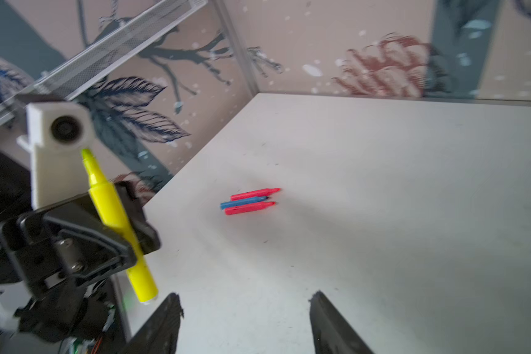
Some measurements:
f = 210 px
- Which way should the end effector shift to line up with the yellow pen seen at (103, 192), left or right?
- left
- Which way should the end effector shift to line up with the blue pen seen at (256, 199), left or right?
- right
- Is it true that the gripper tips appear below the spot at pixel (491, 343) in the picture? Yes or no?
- no
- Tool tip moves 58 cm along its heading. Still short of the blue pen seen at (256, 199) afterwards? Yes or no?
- no
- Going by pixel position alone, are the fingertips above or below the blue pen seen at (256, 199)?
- below
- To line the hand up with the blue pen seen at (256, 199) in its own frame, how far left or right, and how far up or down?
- right by 2.6 cm, down by 14.6 cm
